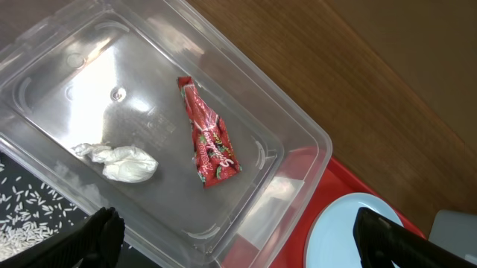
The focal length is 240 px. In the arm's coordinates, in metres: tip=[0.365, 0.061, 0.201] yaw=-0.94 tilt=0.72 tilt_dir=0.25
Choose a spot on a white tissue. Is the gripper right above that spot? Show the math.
White tissue: pixel (130, 164)
Where the gripper would land: (183, 196)
Gap right in the image ≈ -0.059 m
Gap up in the image ≈ 0.033 m
Image right, in the arm's axes = (cos(yaw), sin(yaw)) = (cos(-0.94), sin(-0.94)) = (0.590, -0.808)
Image up, in the arm's axes = (-sin(yaw), cos(yaw)) = (0.808, 0.590)
Move = gap right × image right + gap up × image up = -0.059 × (0.590, -0.808) + 0.033 × (0.808, 0.590) = (-0.008, 0.067) m
New position = tip + move = (0.365, 0.061) + (-0.008, 0.067) = (0.357, 0.128) m
Length of the move = √((-0.008)² + 0.067²) = 0.067 m
Lined up (within 0.02 m)? 0.067 ≥ 0.02, so no
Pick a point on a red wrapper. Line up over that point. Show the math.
Red wrapper: pixel (218, 164)
Where the gripper would land: (183, 196)
Gap right in the image ≈ 0.038 m
Gap up in the image ≈ 0.038 m
Image right, in the arm's axes = (cos(yaw), sin(yaw)) = (cos(-0.94), sin(-0.94)) = (0.590, -0.808)
Image up, in the arm's axes = (-sin(yaw), cos(yaw)) = (0.808, 0.590)
Move = gap right × image right + gap up × image up = 0.038 × (0.590, -0.808) + 0.038 × (0.808, 0.590) = (0.053, -0.008) m
New position = tip + move = (0.365, 0.061) + (0.053, -0.008) = (0.418, 0.053) m
Length of the move = √(0.053² + (-0.008)²) = 0.054 m
Lined up already (within 0.02 m)? 0.054 ≥ 0.02, so no
